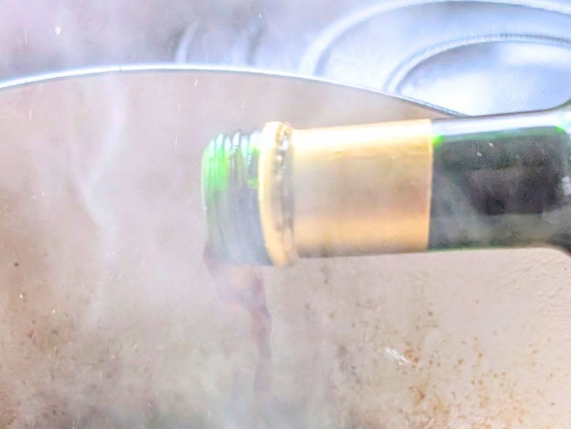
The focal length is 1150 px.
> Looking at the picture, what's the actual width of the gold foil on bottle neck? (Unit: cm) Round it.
3 cm.
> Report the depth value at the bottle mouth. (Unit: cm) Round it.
25 cm.
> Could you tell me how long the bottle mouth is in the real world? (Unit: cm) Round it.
3 cm.
